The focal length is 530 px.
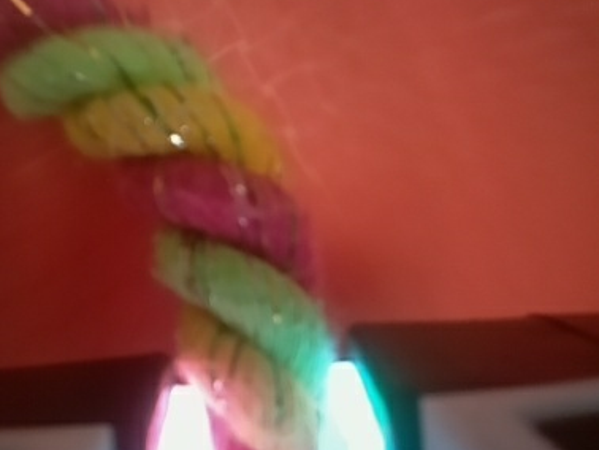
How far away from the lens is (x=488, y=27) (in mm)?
98

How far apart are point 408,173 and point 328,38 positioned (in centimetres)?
2.9

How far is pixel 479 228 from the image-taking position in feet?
0.348

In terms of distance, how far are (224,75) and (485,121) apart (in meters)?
0.051

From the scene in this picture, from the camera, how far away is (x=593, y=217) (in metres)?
0.113

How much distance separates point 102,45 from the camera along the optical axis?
0.245ft

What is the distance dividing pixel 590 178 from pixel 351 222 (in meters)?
0.054

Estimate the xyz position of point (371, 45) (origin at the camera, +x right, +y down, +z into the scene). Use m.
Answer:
(0.013, -0.032, 0.093)

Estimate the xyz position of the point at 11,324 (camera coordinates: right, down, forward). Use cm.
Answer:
(-4.9, 1.7, 8.5)

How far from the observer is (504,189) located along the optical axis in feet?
0.347

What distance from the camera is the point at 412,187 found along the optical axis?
100 millimetres

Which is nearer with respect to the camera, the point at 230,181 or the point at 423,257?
the point at 230,181

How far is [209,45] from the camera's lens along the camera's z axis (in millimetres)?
86

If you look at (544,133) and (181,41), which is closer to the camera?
(181,41)

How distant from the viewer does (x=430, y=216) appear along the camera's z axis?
0.336ft

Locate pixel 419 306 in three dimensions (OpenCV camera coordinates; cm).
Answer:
(2.4, 1.6, 10.6)

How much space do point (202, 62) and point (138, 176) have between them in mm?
21

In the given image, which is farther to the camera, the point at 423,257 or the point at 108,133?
the point at 423,257

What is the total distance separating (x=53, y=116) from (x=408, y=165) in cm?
6.3

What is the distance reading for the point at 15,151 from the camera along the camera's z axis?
81mm
